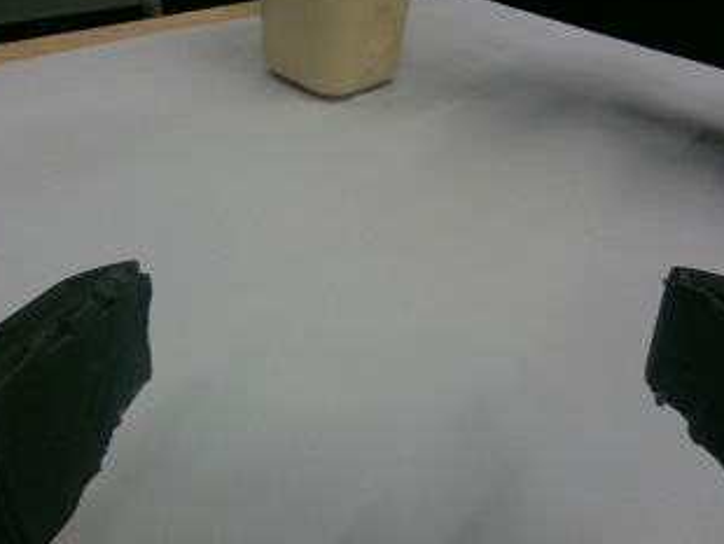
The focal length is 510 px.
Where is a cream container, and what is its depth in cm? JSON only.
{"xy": [335, 38], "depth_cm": 32.1}
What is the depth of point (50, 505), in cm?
6.3
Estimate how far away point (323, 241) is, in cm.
23.8
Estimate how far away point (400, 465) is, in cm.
15.9
